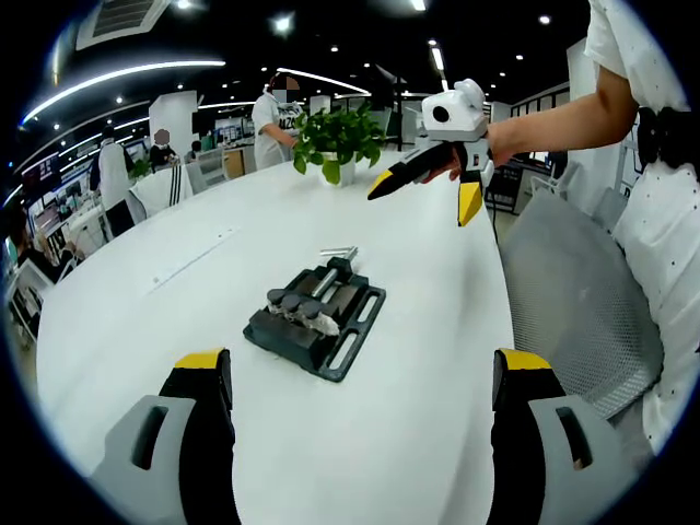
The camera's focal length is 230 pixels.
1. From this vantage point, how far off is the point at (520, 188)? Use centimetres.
227.7 centimetres
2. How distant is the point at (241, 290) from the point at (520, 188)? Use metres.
3.054 metres
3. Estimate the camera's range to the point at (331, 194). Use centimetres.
75.9 centimetres
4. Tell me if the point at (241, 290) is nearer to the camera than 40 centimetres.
yes
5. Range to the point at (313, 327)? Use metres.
0.223 metres
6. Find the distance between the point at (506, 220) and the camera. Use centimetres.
230.9 centimetres
